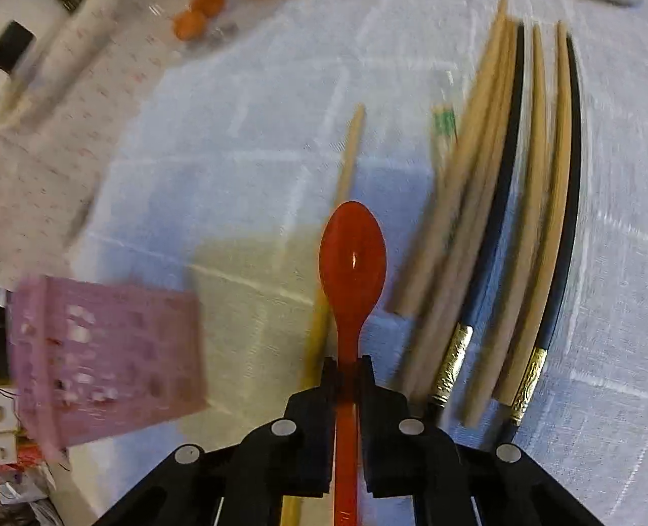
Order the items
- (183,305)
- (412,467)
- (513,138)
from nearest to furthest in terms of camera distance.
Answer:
(412,467) → (513,138) → (183,305)

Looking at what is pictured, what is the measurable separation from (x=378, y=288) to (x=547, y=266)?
0.073 meters

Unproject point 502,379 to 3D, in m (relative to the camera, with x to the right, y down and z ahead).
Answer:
(0.073, 0.047, 0.106)

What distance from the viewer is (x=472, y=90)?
134 mm

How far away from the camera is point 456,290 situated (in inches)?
4.78

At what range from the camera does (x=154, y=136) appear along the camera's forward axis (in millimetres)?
234

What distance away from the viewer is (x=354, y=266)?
0.383 feet

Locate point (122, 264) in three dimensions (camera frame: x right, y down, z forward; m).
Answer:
(-0.165, -0.002, 0.216)

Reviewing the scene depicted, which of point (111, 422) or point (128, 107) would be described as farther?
point (128, 107)

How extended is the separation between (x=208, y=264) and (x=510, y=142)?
17.4 cm

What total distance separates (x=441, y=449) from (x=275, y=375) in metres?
0.101

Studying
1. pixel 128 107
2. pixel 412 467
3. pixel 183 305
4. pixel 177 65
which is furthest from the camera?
pixel 128 107

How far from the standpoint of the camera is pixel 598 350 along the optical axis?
0.090 m

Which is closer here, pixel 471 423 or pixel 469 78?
pixel 471 423

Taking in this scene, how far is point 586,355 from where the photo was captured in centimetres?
9.3

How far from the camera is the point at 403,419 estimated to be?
7.5cm

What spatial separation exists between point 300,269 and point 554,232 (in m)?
0.119

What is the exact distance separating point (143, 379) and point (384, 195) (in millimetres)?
142

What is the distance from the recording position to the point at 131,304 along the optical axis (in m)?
0.122

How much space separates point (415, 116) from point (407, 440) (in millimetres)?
145

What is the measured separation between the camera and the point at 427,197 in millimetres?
134

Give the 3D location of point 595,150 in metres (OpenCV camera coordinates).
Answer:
(0.132, -0.061, 0.103)

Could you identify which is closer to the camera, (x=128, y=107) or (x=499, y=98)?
(x=499, y=98)
